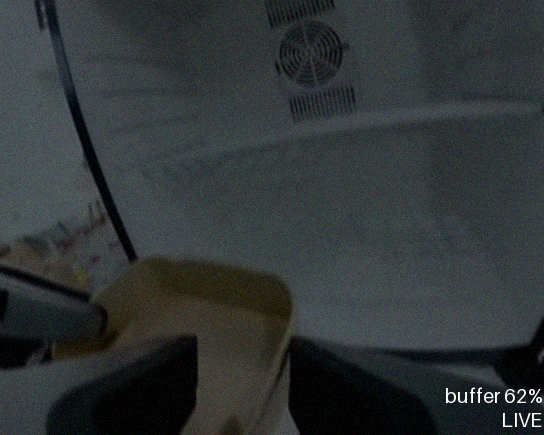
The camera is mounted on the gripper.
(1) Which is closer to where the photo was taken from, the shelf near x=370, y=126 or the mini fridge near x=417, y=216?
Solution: shelf
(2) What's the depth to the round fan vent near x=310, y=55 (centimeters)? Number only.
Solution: 28.3
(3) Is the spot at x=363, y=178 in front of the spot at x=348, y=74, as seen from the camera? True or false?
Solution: false
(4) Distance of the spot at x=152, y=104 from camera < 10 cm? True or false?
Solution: false
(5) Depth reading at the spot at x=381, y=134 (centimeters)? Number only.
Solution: 31.2
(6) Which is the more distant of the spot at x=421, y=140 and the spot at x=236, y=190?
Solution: spot at x=236, y=190
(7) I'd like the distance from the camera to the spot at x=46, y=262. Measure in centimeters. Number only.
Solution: 142.9
